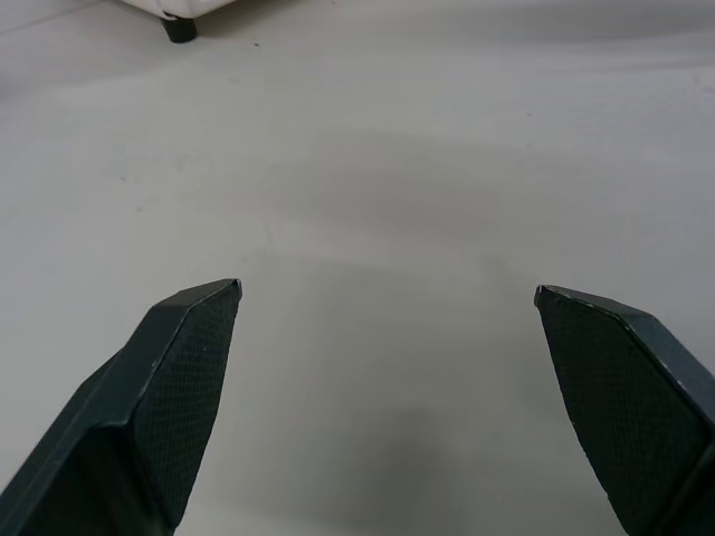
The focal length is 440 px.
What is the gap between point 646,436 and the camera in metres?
0.065

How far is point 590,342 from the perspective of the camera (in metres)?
0.080

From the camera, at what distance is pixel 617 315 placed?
0.074 metres

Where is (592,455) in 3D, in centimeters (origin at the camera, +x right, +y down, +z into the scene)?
(4.1, 3.3, 7.7)

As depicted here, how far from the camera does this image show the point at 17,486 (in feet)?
0.170

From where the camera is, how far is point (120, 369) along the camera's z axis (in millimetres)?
62

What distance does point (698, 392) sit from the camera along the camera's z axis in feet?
0.194

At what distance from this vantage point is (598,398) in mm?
76

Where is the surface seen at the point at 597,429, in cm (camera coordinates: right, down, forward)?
(4.2, 2.8, 7.6)

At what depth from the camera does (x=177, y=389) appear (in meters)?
0.067

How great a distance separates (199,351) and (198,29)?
0.332 m

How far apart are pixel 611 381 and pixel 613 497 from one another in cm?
1.9

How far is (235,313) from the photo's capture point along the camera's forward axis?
0.098 m

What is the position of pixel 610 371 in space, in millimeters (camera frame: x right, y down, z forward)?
(42, 17, 73)
